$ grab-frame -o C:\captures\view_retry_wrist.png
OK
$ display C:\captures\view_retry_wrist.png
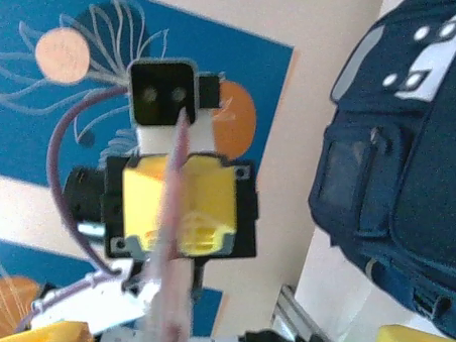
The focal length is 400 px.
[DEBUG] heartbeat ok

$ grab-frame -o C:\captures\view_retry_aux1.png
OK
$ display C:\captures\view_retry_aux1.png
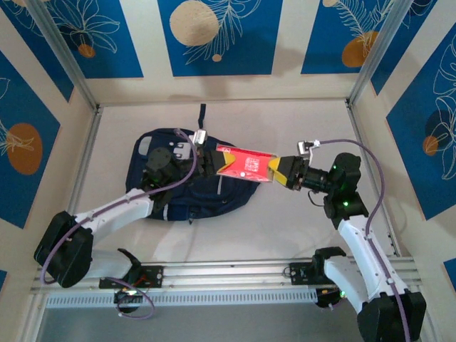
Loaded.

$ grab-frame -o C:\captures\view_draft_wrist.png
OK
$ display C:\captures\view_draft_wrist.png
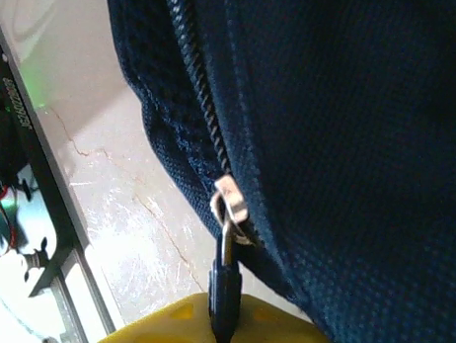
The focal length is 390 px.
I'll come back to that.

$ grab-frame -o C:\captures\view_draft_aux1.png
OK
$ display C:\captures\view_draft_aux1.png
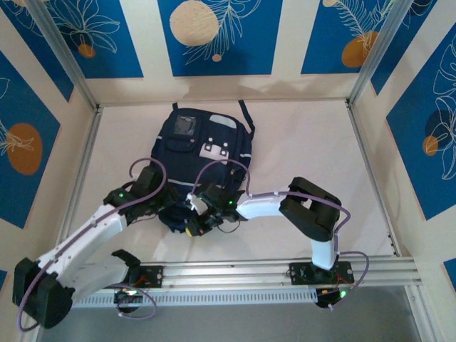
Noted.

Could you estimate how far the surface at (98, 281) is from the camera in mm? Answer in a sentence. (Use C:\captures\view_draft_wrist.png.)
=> From where the picture was taken, the surface at (98, 281) is about 187mm away.
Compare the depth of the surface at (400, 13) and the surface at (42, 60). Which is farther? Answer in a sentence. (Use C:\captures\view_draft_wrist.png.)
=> Of the surface at (400, 13) and the surface at (42, 60), the one sitting further away is the surface at (42, 60).
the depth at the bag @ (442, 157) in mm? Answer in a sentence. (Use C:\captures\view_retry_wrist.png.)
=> The depth of the bag @ (442, 157) is 322mm.
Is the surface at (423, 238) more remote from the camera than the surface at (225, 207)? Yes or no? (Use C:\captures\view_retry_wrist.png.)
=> yes
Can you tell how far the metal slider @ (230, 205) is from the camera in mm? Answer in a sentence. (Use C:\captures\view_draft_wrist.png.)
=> In camera coordinates, the metal slider @ (230, 205) has a depth of 79mm.
